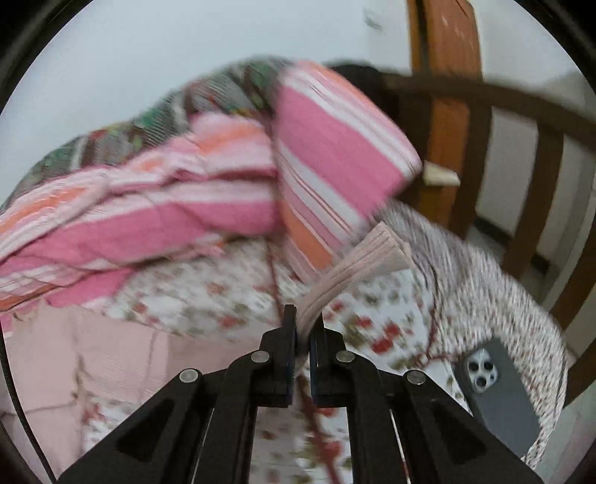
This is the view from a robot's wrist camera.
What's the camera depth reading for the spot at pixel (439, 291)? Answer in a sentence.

It's roughly 9.7 inches from the lens.

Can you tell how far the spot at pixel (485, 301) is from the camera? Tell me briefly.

8.1 inches or so.

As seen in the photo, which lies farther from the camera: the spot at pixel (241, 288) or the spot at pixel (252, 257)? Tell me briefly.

Looks like the spot at pixel (252, 257).

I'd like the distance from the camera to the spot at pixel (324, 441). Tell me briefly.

Somewhere near 5.2 inches.

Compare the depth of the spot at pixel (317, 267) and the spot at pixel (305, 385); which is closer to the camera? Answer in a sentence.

That's the spot at pixel (305, 385).

